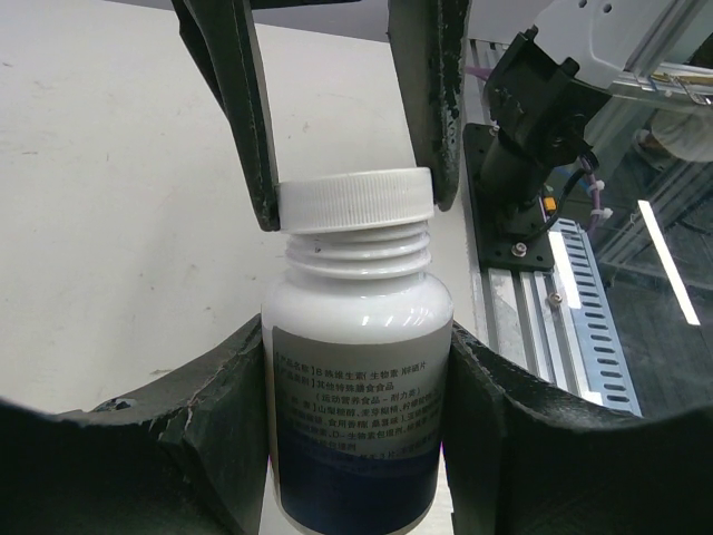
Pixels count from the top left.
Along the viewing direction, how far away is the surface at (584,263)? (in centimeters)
Approx. 41.5cm.
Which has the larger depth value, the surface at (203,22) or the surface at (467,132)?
The surface at (467,132).
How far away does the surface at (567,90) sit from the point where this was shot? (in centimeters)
Approx. 31.4cm.
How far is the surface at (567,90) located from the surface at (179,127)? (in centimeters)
Approx. 36.0cm.
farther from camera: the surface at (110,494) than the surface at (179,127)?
No.
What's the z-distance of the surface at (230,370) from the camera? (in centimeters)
Approx. 9.5cm.
